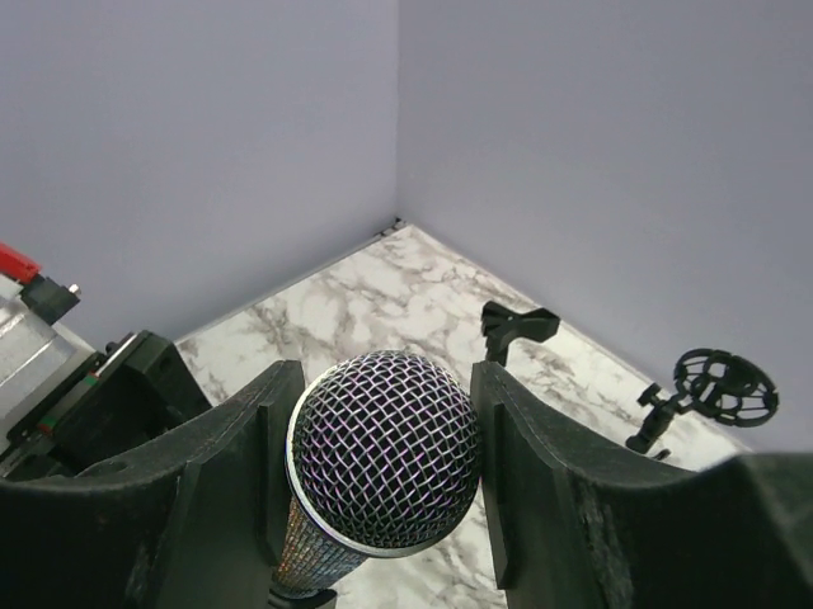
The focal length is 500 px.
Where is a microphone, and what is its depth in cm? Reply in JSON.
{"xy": [382, 444], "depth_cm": 11.1}
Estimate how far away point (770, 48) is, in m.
0.467
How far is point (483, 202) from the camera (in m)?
0.841
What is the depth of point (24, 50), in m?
0.490
